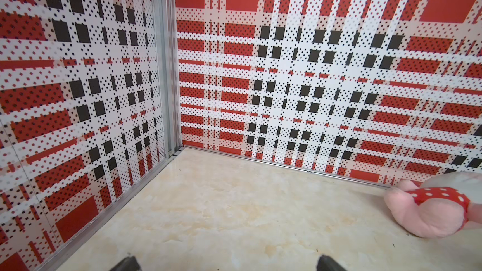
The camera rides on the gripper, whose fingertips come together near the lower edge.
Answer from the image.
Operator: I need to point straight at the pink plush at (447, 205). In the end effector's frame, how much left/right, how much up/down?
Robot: Right 0.306m / down 0.082m.
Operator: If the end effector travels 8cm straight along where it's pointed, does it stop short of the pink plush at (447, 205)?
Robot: Yes.
